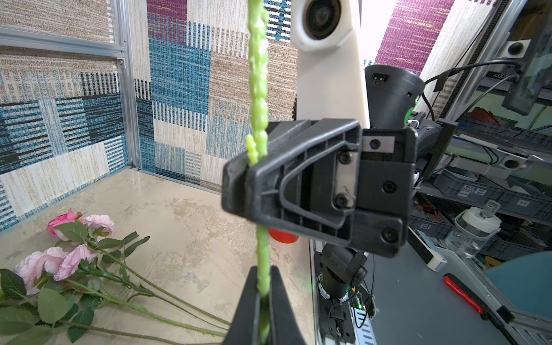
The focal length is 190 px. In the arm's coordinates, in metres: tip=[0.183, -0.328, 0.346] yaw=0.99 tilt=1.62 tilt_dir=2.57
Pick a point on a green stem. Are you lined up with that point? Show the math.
Green stem: pixel (108, 297)
Spot straight below the gripper: (267, 276)
Gap right in the picture ≈ -0.250 m
Gap up in the picture ≈ 0.169 m (measured parallel to the ground, though from here the point appears below the landing spot)
Picture right, in the arm's axes = (cos(yaw), sin(yaw)) = (cos(0.99), sin(0.99)) = (0.549, 0.836)
Picture up, in the arm's axes = (-sin(yaw), cos(yaw)) = (-0.836, 0.549)
Move = gap right × picture right + gap up × picture up = -0.250 × (0.549, 0.836) + 0.169 × (-0.836, 0.549) = (-0.279, -0.116) m
New position = tip + move = (0.183, -0.328) + (-0.279, -0.116) = (-0.096, -0.444) m
Length of the move = √((-0.279)² + (-0.116)²) = 0.302 m
Lined up (within 0.02 m)? 0.302 ≥ 0.02, so no
